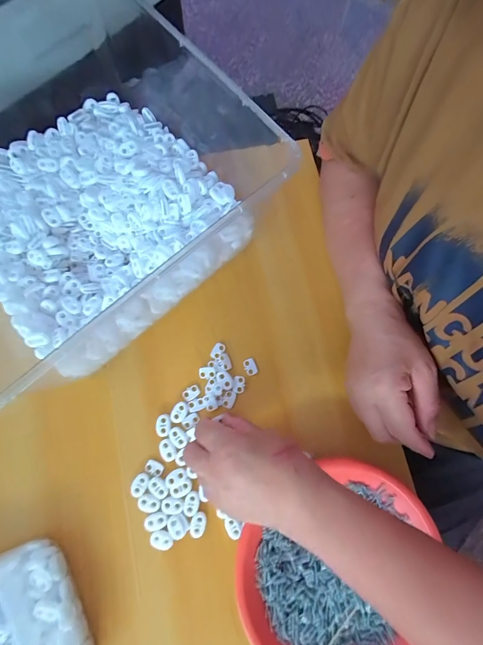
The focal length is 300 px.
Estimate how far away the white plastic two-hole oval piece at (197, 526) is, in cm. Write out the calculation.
Edge pixels: (201, 511), (195, 538)
Actual size: about 2.8 cm
Size in the image = sqrt((201 - 195)^2 + (538 - 511)^2) = 28 px
Distance from the camera = focal length * actual size / size in the image = 300 * 2.8 / 28 = 30.0 cm
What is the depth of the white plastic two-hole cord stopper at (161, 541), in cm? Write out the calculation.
Edge pixels: (149, 540), (173, 540)
Actual size: about 2.3 cm
Size in the image = 173 - 149 = 24 px
Distance from the camera = focal length * actual size / size in the image = 300 * 2.3 / 24 = 28.8 cm
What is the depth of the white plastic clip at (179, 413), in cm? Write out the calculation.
Edge pixels: (186, 403), (171, 421)
Actual size: about 2.5 cm
Size in the image = sqrt((186 - 171)^2 + (421 - 403)^2) = 23 px
Distance from the camera = focal length * actual size / size in the image = 300 * 2.5 / 23 = 32.6 cm
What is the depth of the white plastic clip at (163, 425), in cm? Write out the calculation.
Edge pixels: (163, 414), (163, 437)
Actual size: about 2.5 cm
Size in the image = 437 - 414 = 23 px
Distance from the camera = focal length * actual size / size in the image = 300 * 2.5 / 23 = 32.6 cm
